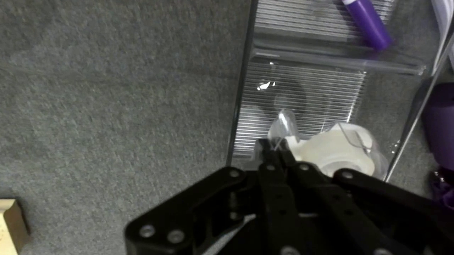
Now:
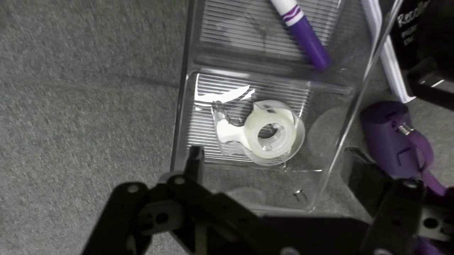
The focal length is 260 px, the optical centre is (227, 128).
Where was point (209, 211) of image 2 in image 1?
on the gripper
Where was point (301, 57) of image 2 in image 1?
[355, 39]
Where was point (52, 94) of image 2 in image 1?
[96, 91]
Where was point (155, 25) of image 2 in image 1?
[202, 11]
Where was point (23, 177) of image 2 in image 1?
[67, 178]
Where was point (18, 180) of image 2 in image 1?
[62, 181]
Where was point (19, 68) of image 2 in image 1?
[64, 64]
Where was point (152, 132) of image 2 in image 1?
[197, 126]
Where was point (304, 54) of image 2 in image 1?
[358, 35]
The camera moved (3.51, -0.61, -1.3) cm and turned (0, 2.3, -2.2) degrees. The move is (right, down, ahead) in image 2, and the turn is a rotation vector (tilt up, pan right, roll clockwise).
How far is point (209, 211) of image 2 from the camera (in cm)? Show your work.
Match in image 1: it moves with the camera, so can't triangulate
Estimated depth ≈ 8.9 cm
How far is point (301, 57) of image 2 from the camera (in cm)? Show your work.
Match in image 1: (355, 39)
Lens distortion: small
Corrected for the turn = (355, 39) rotated by (0, -2.3, 2.2) degrees = (346, 45)
Disparity in x = 346 − 301 = 45 px
Pixels from centre = 346 − 227 = 119 px
Depth = (focal length × move right − pixels from centre × move ahead) ÷ disparity = (260 × 3.51 − 119 × (-1.3)) ÷ 45 = (912.6 − (-154.7)) ÷ 45 = 1067.3 ÷ 45 = 23.7 cm
